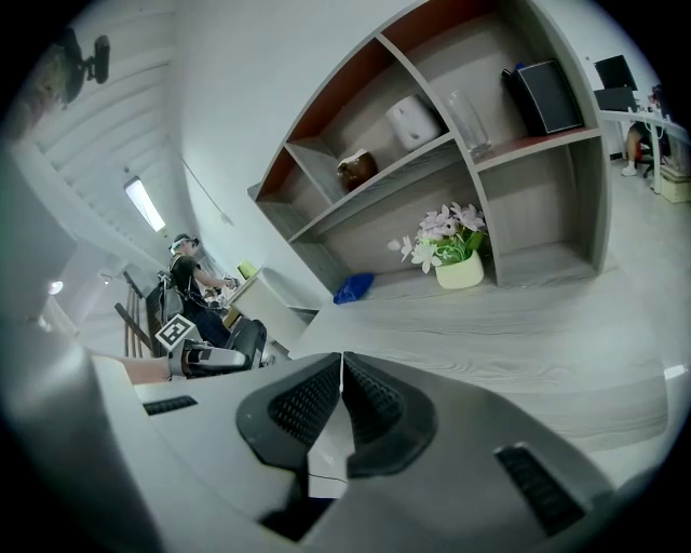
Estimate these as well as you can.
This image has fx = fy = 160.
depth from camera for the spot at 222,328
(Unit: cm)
It's 119.9 cm away.
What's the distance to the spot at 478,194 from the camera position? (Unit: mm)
218 mm from the camera.
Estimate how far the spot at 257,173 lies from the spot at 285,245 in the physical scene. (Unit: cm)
That's roughly 48.5 cm.
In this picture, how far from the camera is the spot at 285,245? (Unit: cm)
About 106.0 cm.
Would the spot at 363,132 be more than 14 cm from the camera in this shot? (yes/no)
Yes
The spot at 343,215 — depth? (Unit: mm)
556 mm.
